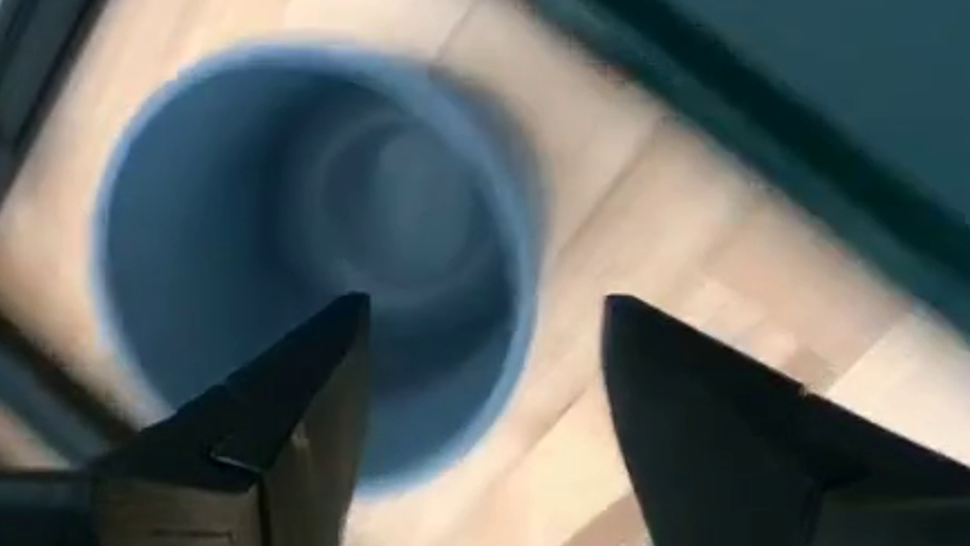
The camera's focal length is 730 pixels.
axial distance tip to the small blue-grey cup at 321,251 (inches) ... 4.4
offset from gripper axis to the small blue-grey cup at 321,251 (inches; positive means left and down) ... (1.4, 1.4)
